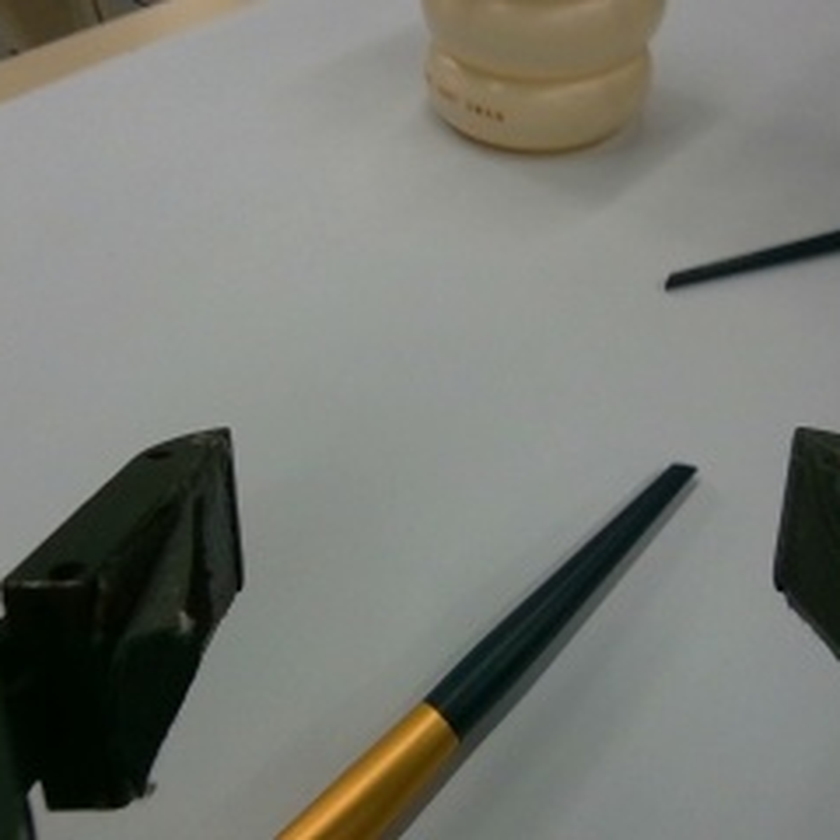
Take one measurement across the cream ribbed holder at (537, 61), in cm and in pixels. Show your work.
Physical size ~ 9.5 cm
Edge pixels: (428, 75), (649, 75)
Size in the image = 649 - 428 = 221 px
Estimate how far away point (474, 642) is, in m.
0.189
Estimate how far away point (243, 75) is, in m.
0.382
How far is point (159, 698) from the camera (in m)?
0.075
